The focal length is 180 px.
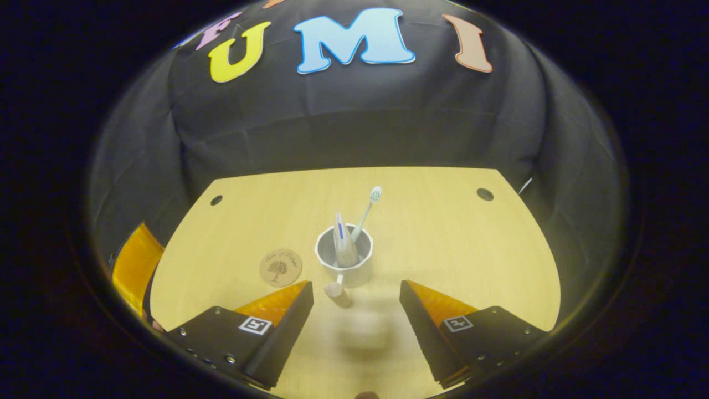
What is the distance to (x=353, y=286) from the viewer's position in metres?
0.258

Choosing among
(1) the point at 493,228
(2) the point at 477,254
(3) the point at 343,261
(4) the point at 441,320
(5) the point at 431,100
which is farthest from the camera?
(5) the point at 431,100

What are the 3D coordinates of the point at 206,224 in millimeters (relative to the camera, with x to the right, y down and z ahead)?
(-447, 68, 391)

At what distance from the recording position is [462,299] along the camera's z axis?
21.5 centimetres

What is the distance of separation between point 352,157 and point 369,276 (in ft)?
1.458

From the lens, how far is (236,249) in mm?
331

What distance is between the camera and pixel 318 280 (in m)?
0.279

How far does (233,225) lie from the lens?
0.386 meters

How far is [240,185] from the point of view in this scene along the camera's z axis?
53.4cm

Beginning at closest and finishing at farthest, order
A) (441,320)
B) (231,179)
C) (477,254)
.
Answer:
(441,320)
(477,254)
(231,179)

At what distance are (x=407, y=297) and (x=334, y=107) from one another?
1.814ft

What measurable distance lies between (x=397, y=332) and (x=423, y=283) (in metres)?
0.104

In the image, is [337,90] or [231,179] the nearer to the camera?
[337,90]

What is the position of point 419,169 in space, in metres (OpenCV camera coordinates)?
(0.196, -0.123, 0.511)

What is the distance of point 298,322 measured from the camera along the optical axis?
0.299ft

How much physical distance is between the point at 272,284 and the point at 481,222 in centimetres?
45.4

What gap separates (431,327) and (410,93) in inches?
22.00

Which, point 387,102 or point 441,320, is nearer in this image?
point 441,320

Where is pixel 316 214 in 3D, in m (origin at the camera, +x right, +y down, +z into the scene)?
(-0.091, 0.026, 0.401)

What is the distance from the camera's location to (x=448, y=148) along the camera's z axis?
0.495 metres

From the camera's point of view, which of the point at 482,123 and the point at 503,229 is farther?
the point at 482,123

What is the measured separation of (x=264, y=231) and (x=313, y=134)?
37.9 centimetres

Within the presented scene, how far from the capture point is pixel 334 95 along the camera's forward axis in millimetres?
435
